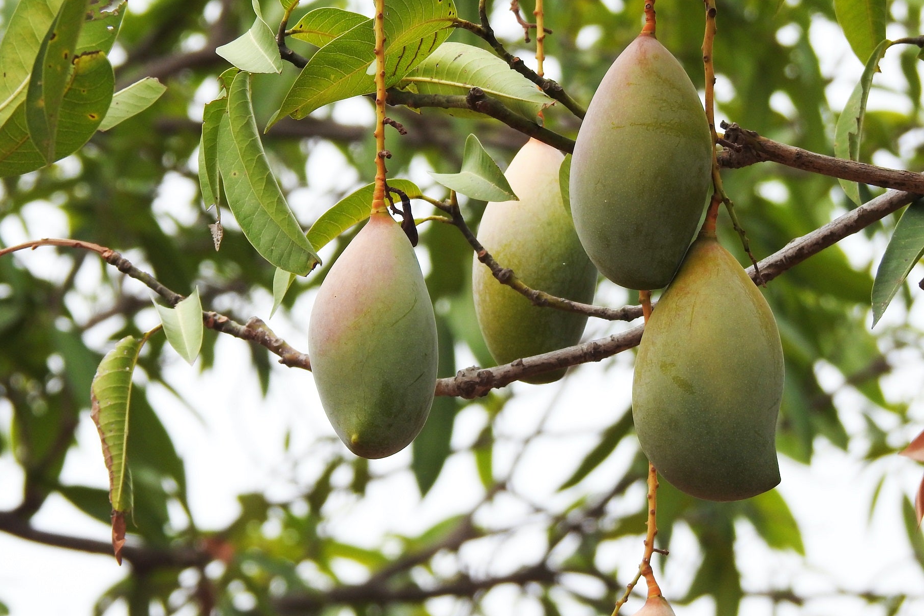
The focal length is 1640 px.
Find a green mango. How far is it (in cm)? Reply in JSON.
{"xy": [711, 380], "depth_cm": 70.2}
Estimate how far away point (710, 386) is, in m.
0.70
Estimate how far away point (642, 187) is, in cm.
72.0
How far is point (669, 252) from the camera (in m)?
0.74
